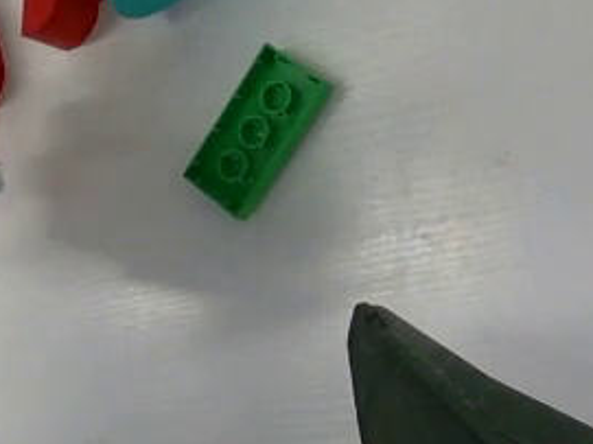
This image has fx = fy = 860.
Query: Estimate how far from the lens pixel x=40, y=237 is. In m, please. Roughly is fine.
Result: 0.39 m
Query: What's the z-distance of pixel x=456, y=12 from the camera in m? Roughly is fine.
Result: 0.32 m
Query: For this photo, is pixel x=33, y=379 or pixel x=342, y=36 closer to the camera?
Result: pixel x=342, y=36
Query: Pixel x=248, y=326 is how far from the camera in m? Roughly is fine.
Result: 0.35 m
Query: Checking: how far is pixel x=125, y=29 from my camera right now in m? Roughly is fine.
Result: 0.38 m
